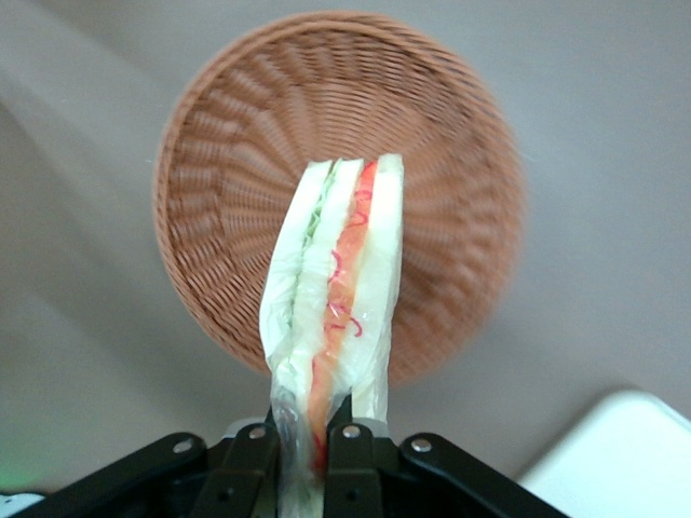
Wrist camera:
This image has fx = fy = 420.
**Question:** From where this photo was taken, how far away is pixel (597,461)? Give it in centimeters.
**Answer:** about 37.6 cm

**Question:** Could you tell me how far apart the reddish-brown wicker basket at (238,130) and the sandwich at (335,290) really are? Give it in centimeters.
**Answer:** about 26.1 cm

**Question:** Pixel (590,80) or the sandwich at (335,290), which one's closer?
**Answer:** the sandwich at (335,290)

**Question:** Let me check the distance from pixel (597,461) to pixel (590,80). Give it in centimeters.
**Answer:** about 32.7 cm

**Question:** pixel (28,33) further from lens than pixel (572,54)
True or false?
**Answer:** true

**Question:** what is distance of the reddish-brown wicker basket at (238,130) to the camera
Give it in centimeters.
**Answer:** about 36.1 cm

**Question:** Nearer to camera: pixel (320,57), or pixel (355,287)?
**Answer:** pixel (355,287)

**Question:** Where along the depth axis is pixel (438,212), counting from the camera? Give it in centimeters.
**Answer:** about 34.5 cm

